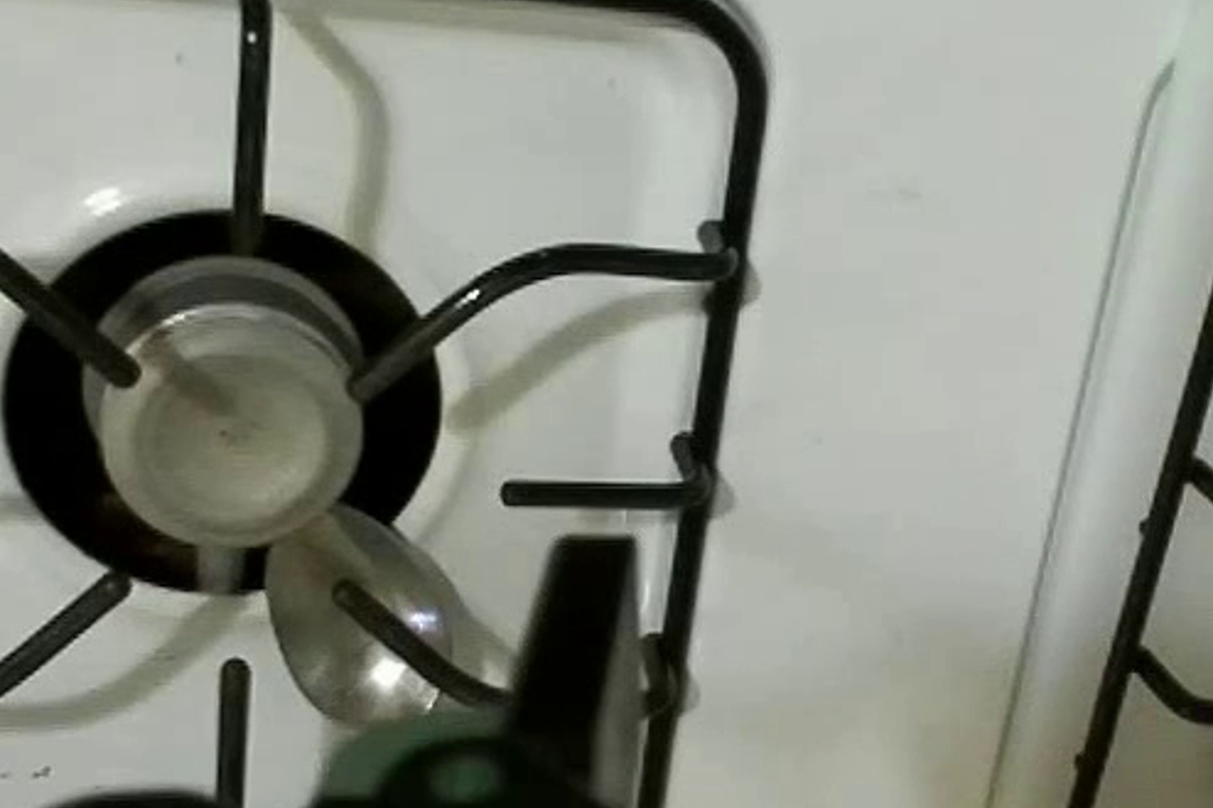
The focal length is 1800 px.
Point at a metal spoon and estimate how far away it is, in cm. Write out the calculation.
Position in the image: (354, 578)
Edge pixels: (299, 687), (448, 579)
Size in the image = √((448 - 299)² + (687 - 579)²) = 184 px
Real size ≈ 4.5 cm
Distance = focal length · real size / size in the image = 1800 · 4.5 / 184 = 44.0 cm
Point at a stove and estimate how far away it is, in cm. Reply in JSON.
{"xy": [399, 50], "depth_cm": 40.8}
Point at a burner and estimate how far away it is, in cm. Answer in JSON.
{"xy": [158, 266], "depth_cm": 41.4}
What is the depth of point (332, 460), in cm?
43.1
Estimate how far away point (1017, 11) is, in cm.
42.7
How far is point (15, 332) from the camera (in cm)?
41.2
